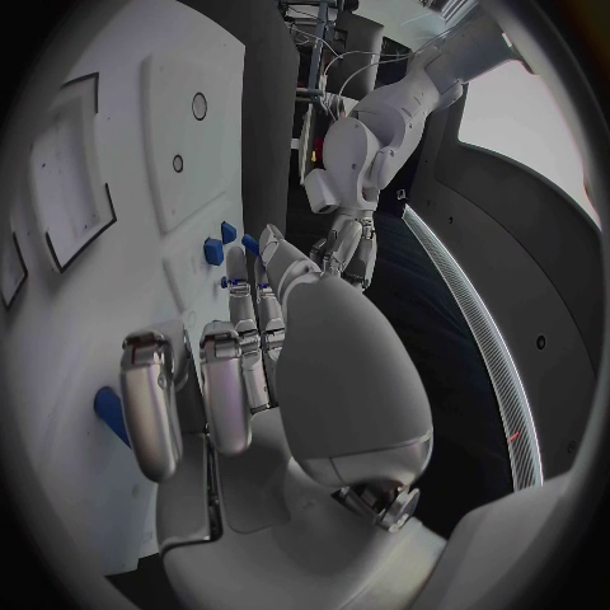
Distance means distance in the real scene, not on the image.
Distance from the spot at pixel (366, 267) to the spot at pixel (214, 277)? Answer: 21.5 centimeters.
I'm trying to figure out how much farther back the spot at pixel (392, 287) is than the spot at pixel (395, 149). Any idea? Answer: 103.9 centimeters.
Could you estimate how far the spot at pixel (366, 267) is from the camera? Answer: 24.6 centimeters.
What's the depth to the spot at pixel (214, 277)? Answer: 19.6 centimeters.
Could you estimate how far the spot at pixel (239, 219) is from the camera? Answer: 23.7 centimeters.
